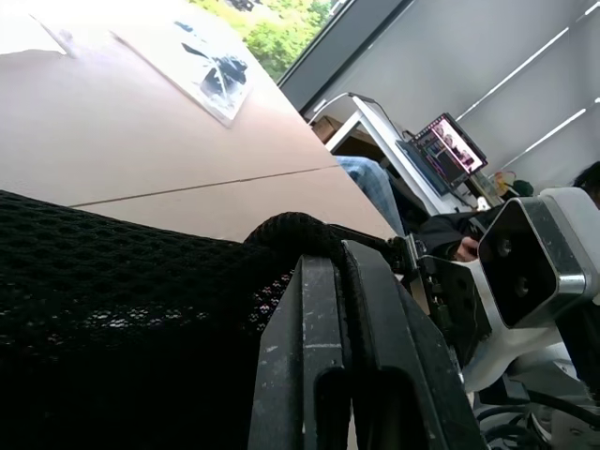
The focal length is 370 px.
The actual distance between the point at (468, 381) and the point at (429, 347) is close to 12.9 cm.
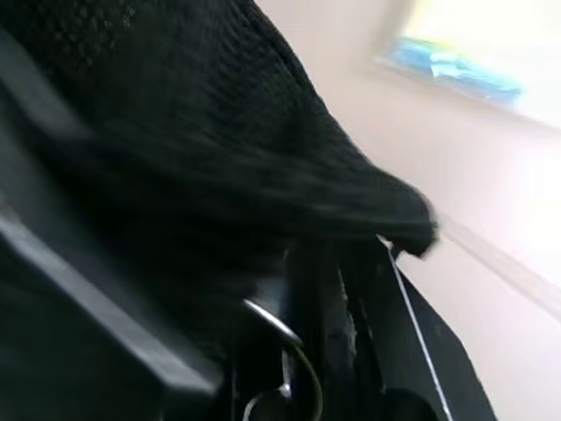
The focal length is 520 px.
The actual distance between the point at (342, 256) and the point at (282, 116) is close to 2.7 cm.
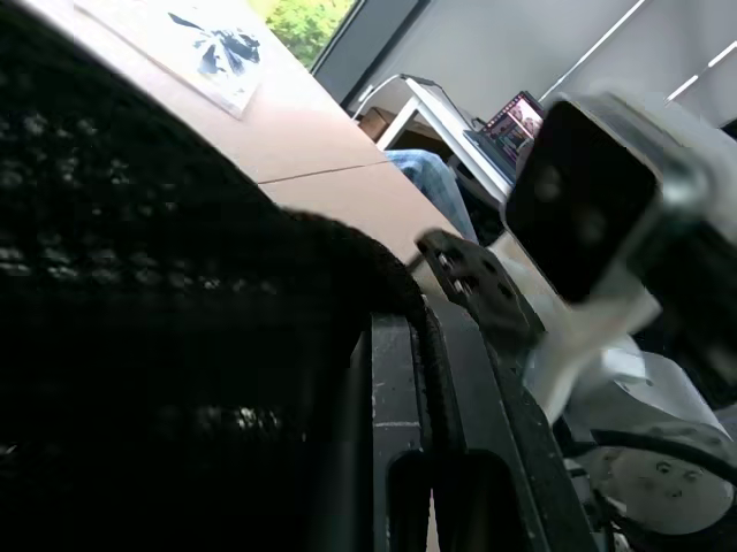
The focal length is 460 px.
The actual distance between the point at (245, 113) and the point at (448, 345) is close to 45.9 cm.
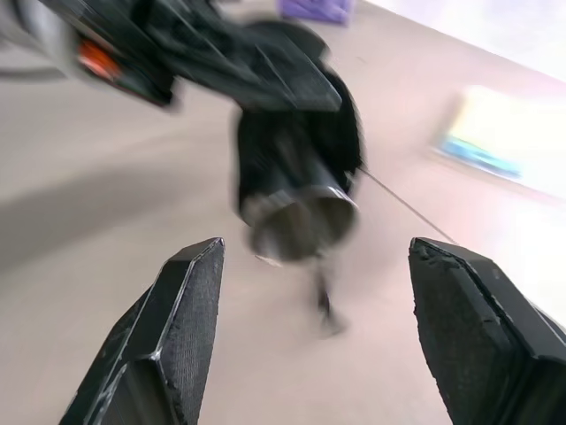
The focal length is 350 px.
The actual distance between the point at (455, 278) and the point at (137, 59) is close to 13.2 cm.
